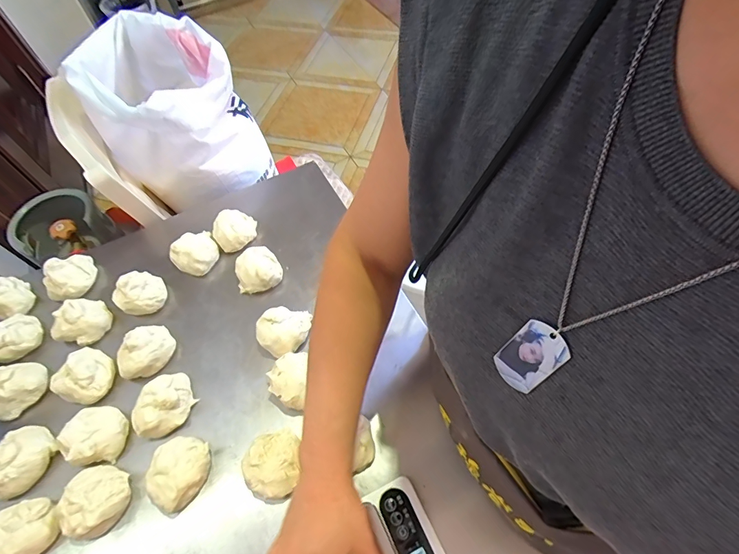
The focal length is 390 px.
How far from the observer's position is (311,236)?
2.175 ft

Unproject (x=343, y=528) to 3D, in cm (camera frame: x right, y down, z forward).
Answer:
(-2.3, 22.5, 34.9)

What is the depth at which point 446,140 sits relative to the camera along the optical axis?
0.774 ft

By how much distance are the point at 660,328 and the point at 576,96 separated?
0.340 feet

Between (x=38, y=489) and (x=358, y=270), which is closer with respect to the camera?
(x=358, y=270)

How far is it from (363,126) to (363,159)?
0.844ft

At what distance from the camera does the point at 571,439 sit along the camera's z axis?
0.684 ft

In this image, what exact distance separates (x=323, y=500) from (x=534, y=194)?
12.32 inches

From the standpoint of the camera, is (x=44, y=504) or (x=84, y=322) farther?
(x=84, y=322)

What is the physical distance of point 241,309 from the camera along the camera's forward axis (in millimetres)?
613

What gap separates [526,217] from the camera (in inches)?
7.65

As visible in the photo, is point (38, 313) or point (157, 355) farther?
point (38, 313)

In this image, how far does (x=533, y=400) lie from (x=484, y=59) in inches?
7.37

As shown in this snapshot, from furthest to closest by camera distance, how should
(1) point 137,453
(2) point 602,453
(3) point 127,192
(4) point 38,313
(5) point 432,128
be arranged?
(3) point 127,192 → (4) point 38,313 → (1) point 137,453 → (5) point 432,128 → (2) point 602,453

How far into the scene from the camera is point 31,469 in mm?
480

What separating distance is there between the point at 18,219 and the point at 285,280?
0.673 metres

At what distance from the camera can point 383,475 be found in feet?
1.538

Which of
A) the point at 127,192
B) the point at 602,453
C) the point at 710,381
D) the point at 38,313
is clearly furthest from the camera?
the point at 127,192

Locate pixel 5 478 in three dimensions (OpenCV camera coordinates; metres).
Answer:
(-0.433, 0.240, 0.466)

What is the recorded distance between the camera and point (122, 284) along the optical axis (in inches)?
23.16

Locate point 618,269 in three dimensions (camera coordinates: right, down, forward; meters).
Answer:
(0.110, -0.004, 0.174)

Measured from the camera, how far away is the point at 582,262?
18.7 cm

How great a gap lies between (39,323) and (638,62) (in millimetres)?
761
